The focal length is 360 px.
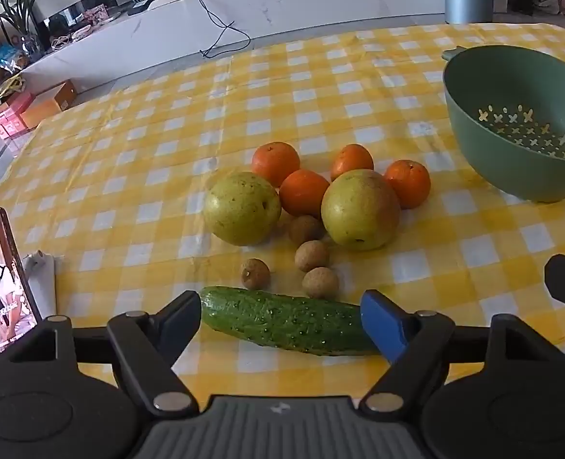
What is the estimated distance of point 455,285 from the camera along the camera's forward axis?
0.852 feet

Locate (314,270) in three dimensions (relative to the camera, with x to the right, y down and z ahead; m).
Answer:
(0.024, 0.031, 0.273)

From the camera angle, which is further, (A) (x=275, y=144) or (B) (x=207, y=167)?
(B) (x=207, y=167)

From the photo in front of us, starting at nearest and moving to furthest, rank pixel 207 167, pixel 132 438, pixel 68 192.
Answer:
pixel 132 438 → pixel 207 167 → pixel 68 192

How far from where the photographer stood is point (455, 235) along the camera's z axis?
286mm

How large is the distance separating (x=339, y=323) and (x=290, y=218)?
13.0 cm

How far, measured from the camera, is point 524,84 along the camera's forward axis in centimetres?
33.1

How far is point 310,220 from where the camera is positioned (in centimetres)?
30.3

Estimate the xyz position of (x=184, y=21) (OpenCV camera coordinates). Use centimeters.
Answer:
(-48.9, -103.0, 153.5)

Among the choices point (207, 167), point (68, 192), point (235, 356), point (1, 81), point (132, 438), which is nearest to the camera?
point (132, 438)

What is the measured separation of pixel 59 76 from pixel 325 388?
7.246 feet

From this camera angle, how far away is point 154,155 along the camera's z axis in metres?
0.45

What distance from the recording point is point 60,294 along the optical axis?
0.34 m

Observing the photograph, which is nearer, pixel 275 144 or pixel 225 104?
pixel 275 144

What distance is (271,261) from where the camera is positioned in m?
0.31

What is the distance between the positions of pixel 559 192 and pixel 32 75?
2.41 meters

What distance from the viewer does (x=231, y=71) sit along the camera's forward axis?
55.4 centimetres

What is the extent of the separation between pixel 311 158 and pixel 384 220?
0.14 m

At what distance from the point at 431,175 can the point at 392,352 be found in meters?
0.27

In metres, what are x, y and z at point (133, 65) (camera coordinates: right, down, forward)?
(-0.806, -0.878, 1.693)

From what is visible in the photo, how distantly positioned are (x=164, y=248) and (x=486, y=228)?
11.94 inches

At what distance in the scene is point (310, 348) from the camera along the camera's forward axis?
23.2 centimetres

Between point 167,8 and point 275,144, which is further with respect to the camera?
point 167,8
